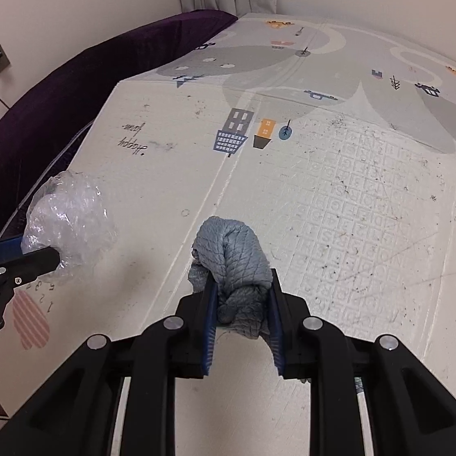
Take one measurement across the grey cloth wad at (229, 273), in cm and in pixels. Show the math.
Real size: about 5.2 cm
Edge pixels: (220, 325), (240, 221)
Apparent size = sqrt((240 - 220)^2 + (325 - 221)^2) = 106 px
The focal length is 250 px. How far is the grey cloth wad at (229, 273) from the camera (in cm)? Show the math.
Depth = focal length * real size / apparent size = 250 * 5.2 / 106 = 12.3 cm
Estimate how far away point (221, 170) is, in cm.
43.3
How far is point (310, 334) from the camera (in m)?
0.074
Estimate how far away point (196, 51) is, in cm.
73.7
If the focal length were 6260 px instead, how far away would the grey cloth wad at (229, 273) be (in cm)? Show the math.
Depth = focal length * real size / apparent size = 6260 * 5.2 / 106 = 307.1 cm
